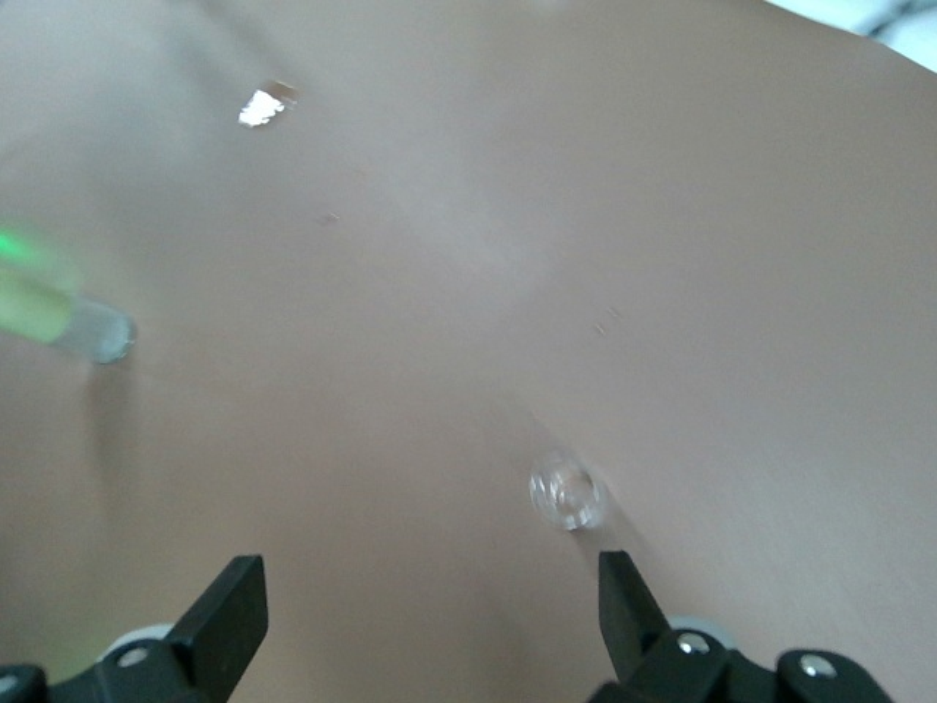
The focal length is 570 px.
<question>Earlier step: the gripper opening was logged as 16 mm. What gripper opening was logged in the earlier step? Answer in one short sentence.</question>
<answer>The logged gripper opening was 16 mm.</answer>
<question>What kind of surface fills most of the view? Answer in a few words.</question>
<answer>A smooth, plain beige-grey surface.</answer>
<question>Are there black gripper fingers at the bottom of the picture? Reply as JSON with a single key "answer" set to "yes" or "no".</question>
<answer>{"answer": "yes"}</answer>
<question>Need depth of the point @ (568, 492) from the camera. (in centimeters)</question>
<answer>46.9 centimetres.</answer>
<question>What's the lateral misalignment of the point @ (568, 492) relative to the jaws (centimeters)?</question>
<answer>Around 9.3 centimetres right.</answer>
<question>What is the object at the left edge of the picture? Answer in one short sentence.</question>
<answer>It is a blurry cylindrical object, yellow-green with a clear or pale end.</answer>
